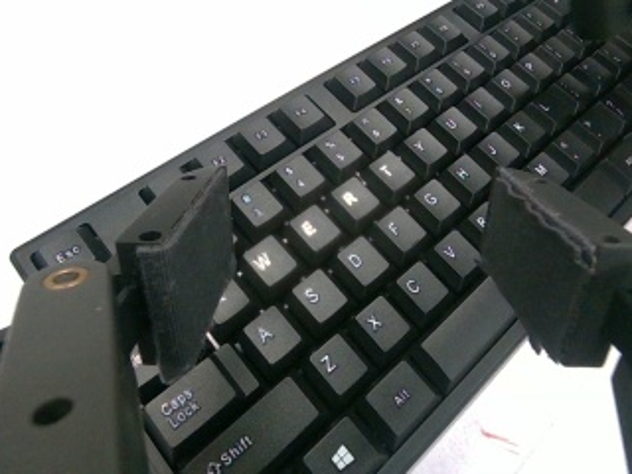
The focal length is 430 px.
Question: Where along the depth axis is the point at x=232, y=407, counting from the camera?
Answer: The camera is 4.8 in from the point at x=232, y=407.

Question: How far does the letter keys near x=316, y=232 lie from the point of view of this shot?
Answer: It's about 5.6 in away.

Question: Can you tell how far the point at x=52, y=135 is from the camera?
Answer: Approximately 6.9 in.

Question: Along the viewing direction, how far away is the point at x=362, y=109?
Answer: About 6.7 in.

